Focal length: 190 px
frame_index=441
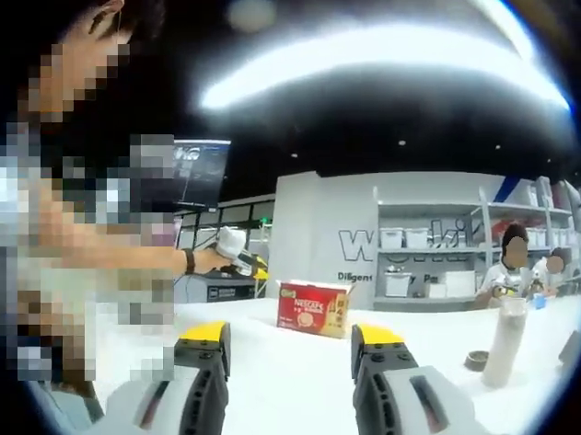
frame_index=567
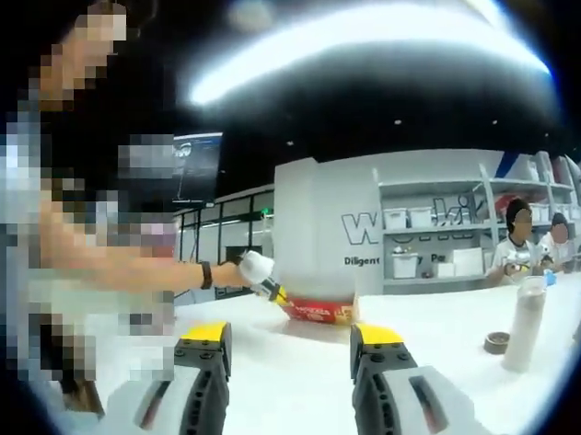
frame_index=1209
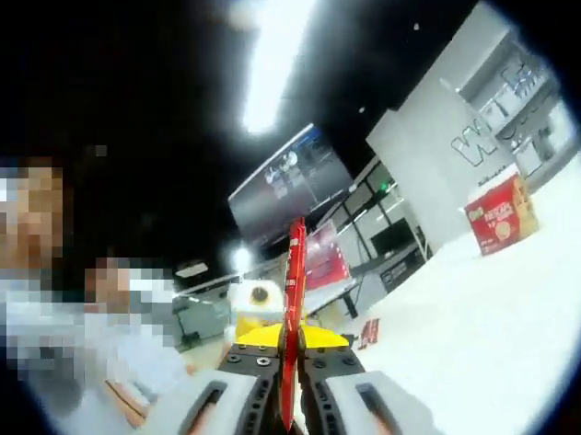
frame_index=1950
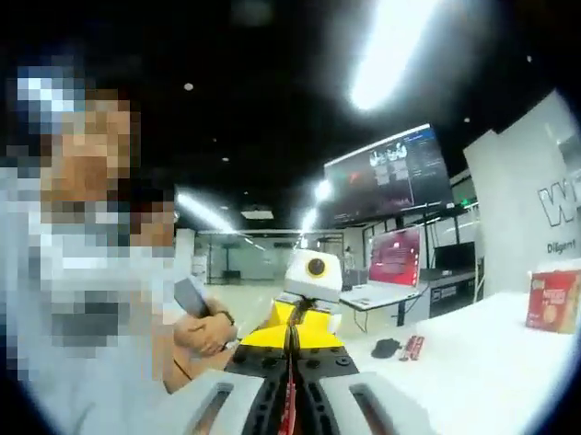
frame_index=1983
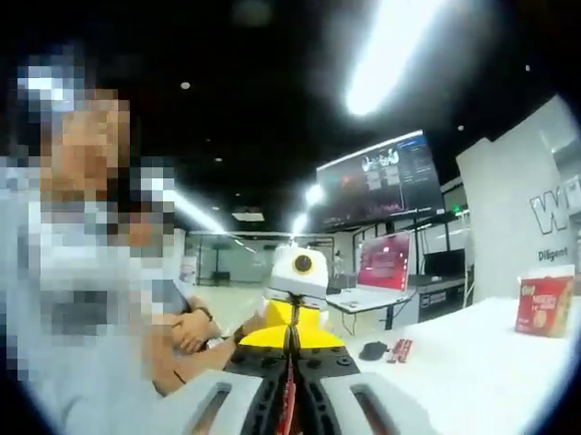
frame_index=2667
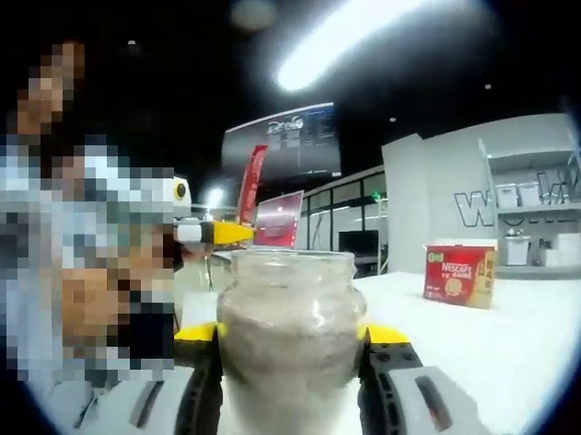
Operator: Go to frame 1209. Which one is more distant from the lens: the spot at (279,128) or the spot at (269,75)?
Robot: The spot at (279,128)
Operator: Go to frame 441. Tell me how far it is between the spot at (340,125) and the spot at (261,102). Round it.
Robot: 1.0 m
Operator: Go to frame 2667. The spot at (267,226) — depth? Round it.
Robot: 0.9 m
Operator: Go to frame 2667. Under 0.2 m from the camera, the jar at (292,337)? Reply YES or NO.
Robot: YES
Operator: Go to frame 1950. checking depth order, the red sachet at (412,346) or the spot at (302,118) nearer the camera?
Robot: The red sachet at (412,346)
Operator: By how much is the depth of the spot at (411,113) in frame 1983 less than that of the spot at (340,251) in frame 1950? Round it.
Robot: 3.6 m
